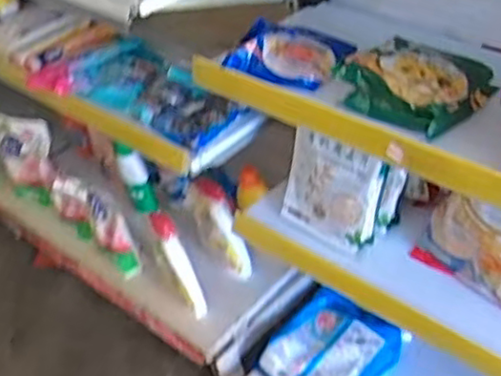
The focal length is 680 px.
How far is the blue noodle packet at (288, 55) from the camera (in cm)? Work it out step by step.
Edge pixels: (221, 64), (356, 50)
Actual span ~ 20.5 cm
Span in pixels = sqrt((356 - 221)**2 + (64 - 50)**2) = 136 px
Distance from the camera = focal length * actual span / span in pixels = 680 * 20.5 / 136 = 102.5 cm
